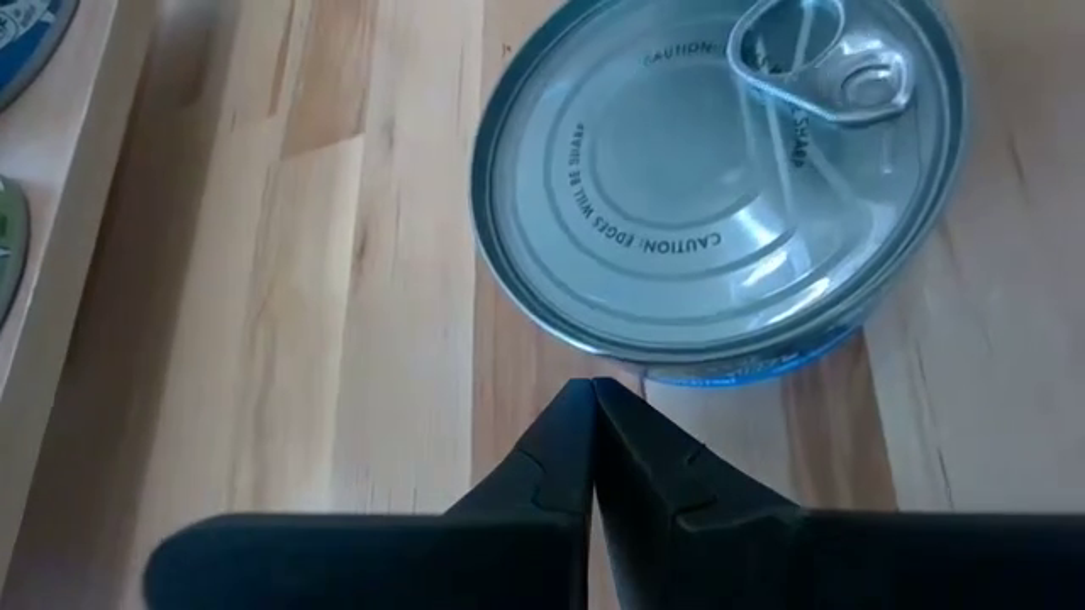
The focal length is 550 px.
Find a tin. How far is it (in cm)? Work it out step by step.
Location: (721, 143)
Edges: (472, 192), (950, 192)
Size in pixels = 950 − 472 = 478 px
Physical size ≈ 8.5 cm
Distance = focal length × physical size ÷ size in pixels = 550 × 8.5 ÷ 478 = 9.8 cm
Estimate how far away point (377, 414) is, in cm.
14.7
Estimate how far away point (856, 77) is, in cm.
9.2
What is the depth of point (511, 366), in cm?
13.5
